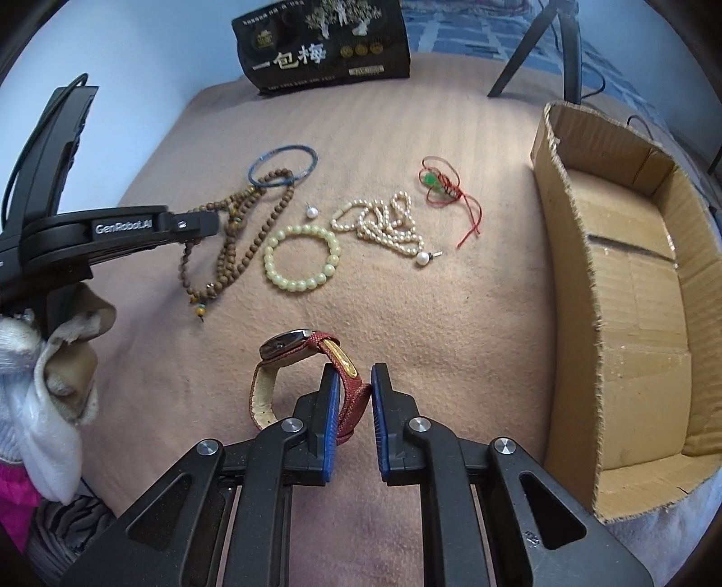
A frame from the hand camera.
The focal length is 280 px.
From the camera, how far is the wristwatch near column 289, row 344? (Unit: centimetres) Answer in a sentence.
It's roughly 12.4 cm from the lens.

Identify whichever of the surface at column 430, row 230 and the surface at column 188, row 182 lies farther from the camera. Answer in a sentence.
The surface at column 188, row 182, it's more distant.

is the surface at column 353, row 248 nearer to camera compared to the surface at column 314, row 100
Yes

